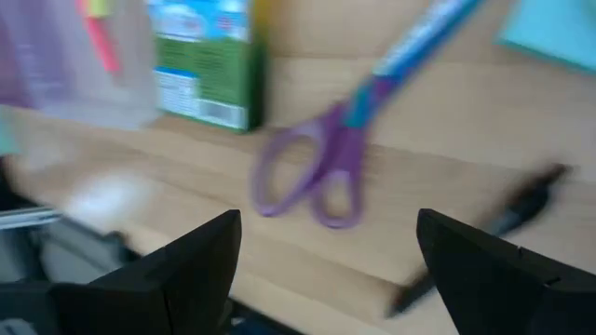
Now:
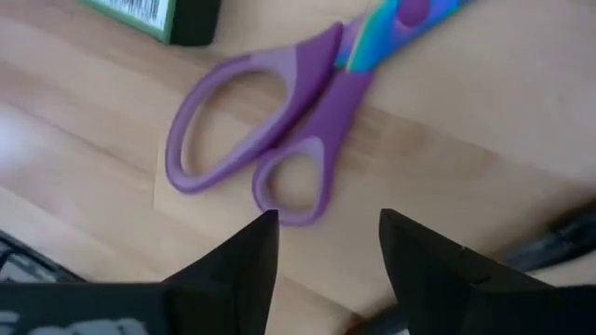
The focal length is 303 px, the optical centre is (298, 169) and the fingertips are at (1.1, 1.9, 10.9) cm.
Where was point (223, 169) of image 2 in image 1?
[289, 198]
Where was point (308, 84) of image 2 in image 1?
[328, 139]
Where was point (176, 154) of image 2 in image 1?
[258, 192]
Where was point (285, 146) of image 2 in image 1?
[325, 178]
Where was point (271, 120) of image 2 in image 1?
[311, 163]
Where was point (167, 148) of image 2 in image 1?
[251, 189]
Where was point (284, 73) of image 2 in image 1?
[312, 135]
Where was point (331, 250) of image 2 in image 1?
[371, 242]
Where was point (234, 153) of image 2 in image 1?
[294, 188]
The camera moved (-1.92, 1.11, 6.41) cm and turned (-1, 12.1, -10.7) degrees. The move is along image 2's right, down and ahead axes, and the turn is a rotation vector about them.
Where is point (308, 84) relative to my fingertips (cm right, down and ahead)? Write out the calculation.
Match in image 1: (328, 139)
Lens distortion: small
Without the rotation = (328, 139) rotated by (1, -12.1, 10.7) degrees = (270, 134)
Parallax in y = 134 - 84 = 50 px
Pixels from centre = 134 - 169 = -35 px
Depth = (focal length × move down - pixels from centre × move ahead) / parallax = (303 × 1.11 - (-35) × 6.41) / 50 = (336.33 - (-224.35)) / 50 = 560.68 / 50 = 11.2 cm
Right of the camera = (x - centre x) × depth / focal length = (308 - 298) × 11.2 / 303 = 0.4 cm
Down from the camera = (y - centre y) × depth / focal length = (84 - 169) × 11.2 / 303 = -3.1 cm
From the fingertips = (right, down, depth) - fingertips = (0.4, -3.1, 11.2) - (1.1, 1.9, 10.9) = (-0.7, -5.0, 0.3) cm
Between the fingers? no
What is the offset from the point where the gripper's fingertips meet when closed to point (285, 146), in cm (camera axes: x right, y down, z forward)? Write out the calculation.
Match in image 1: (325, 178)
Lens distortion: small
Without the rotation = (325, 178) rotated by (1, -12.1, 10.7) degrees = (259, 172)
Parallax in x = 259 - 285 = -26 px
Pixels from centre = 259 - 298 = -39 px
Depth = (focal length × move right - pixels from centre × move ahead) / parallax = (303 × (-1.92) - (-39) × 6.41) / (-26) = (-581.76 - (-249.99)) / (-26) = -331.77 / (-26) = 12.8 cm
Right of the camera = (x - centre x) × depth / focal length = (285 - 298) × 12.8 / 303 = -0.5 cm
Down from the camera = (y - centre y) × depth / focal length = (146 - 169) × 12.8 / 303 = -1.0 cm
From the fingertips = (right, down, depth) - fingertips = (-0.5, -1.0, 12.8) - (1.1, 1.9, 10.9) = (-1.6, -2.9, 1.9) cm
Between the fingers? no
